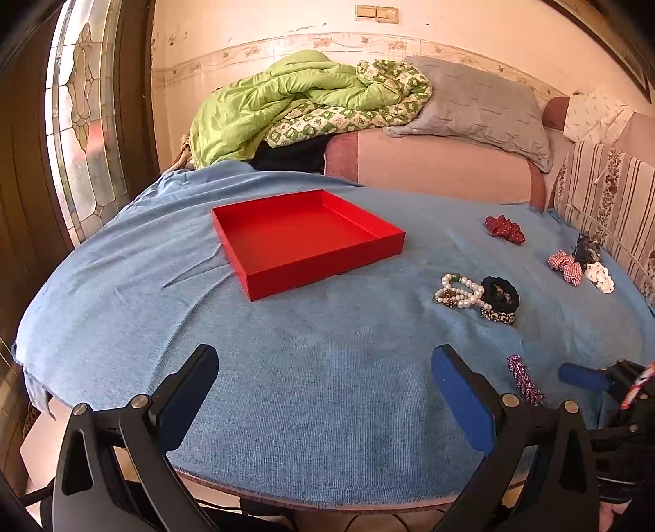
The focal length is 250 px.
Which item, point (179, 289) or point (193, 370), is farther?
point (179, 289)

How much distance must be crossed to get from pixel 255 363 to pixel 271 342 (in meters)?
0.03

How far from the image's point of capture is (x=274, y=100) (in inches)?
26.00

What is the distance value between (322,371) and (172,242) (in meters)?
0.34

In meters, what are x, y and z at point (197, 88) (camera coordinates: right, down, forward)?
(-0.593, -0.858, 0.816)

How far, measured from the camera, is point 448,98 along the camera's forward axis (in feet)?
1.94

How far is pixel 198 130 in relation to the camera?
69.0cm

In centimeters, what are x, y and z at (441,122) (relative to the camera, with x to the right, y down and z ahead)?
(35.0, -45.7, 60.5)

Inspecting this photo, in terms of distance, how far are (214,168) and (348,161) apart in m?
0.41

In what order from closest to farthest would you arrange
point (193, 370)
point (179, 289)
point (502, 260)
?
point (193, 370), point (179, 289), point (502, 260)

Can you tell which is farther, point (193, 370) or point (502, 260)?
point (502, 260)

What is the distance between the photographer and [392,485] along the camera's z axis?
4.94 inches

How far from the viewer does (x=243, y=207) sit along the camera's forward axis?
44.3 cm

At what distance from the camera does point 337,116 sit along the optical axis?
65.2 centimetres

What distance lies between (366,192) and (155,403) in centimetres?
64.9

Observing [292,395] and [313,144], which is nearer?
[292,395]

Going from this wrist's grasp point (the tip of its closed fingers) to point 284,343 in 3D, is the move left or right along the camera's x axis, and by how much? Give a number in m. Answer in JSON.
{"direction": "left", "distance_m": 0.037}

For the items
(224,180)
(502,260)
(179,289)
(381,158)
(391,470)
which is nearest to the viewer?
(391,470)

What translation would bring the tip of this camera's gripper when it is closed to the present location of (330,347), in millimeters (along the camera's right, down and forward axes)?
(4, 31, 88)

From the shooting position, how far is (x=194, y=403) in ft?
0.26

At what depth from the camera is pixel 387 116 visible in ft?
2.10

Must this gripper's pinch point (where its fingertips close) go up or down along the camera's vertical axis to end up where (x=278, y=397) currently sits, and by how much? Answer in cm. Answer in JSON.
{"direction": "down", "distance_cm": 6.3}

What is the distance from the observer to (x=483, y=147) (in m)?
0.64

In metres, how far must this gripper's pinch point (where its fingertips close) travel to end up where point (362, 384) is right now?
0.08

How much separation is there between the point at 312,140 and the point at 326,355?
2.303 feet

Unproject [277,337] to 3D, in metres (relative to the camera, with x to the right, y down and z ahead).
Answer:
(-0.045, 0.060, 0.226)

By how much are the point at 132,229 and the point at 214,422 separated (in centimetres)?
45.0
